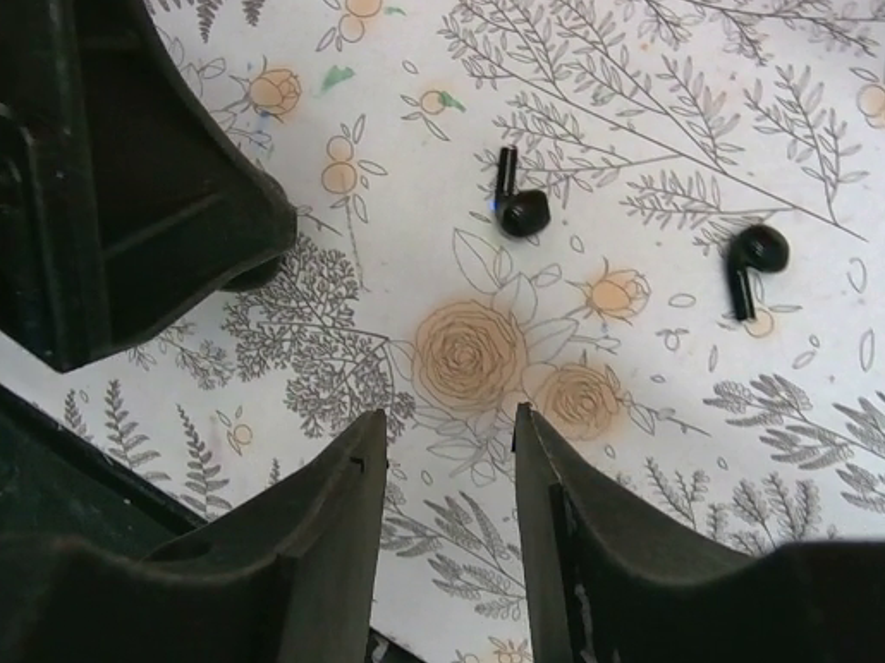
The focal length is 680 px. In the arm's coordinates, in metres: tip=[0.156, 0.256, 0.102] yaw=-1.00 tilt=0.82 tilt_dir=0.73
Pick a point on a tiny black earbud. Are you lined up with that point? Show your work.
Tiny black earbud: at (758, 248)
Where the gripper would land, going straight down: (497, 378)
Offset right in the picture ≈ 0.083 m
Offset up in the picture ≈ 0.044 m
Picture right, in the arm's axes = (cos(yaw), sin(yaw)) = (cos(-1.00), sin(-1.00)) = (0.540, -0.841)
Picture up, in the arm's axes = (-sin(yaw), cos(yaw)) = (0.841, 0.540)
Move = offset right × picture right + offset up × picture up = 0.083 × (0.540, -0.841) + 0.044 × (0.841, 0.540) = (0.082, -0.046) m
Goal = tip + move = (0.156, 0.256) + (0.082, -0.046) = (0.238, 0.210) m
Length of the move = √(0.082² + (-0.046)²) = 0.094 m
Lined up (within 0.02 m)? 0.094 ≥ 0.02, so no
